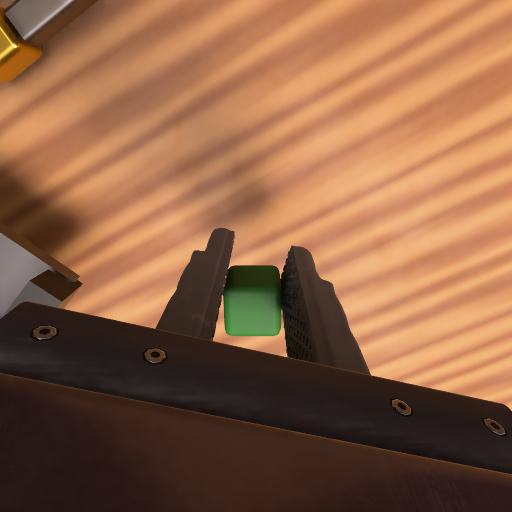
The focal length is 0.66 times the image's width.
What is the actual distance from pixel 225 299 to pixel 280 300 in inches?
1.02

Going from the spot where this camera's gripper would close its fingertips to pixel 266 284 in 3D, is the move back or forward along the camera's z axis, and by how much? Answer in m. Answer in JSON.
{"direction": "back", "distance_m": 0.023}

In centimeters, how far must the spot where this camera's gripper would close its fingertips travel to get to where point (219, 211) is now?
6.6

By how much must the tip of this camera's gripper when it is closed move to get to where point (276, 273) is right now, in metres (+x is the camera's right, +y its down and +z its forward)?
(0.009, 0.008, -0.010)

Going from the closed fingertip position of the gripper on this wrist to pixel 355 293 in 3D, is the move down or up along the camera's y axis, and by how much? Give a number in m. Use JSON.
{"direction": "down", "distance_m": 0.027}

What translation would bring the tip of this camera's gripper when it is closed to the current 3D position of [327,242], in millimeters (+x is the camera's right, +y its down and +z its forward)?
(49, -11, 59)

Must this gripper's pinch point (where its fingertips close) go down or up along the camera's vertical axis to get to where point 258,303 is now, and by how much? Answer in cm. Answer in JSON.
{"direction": "down", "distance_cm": 2.1}

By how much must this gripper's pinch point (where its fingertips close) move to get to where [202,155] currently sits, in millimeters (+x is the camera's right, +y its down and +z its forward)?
(-35, -66, 37)

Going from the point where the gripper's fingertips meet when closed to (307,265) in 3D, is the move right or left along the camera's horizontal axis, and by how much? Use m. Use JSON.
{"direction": "right", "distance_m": 0.023}

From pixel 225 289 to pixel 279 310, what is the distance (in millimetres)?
28

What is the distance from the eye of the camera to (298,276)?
0.147 m

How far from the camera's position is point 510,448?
6.8cm

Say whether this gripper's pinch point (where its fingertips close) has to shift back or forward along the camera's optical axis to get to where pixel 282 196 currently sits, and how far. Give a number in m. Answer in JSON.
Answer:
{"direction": "forward", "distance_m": 0.047}

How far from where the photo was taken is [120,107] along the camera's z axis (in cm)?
21.3

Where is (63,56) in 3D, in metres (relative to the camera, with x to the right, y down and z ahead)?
(-0.113, -0.117, 0.203)

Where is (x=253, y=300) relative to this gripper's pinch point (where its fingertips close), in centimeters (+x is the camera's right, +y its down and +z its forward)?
(-0.2, 2.0, -2.4)

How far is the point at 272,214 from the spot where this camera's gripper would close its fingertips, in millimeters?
60

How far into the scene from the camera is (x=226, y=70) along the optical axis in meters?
0.205

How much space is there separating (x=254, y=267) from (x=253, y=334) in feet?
0.113

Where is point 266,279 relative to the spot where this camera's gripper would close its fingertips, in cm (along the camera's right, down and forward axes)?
(0.4, 1.0, -1.8)
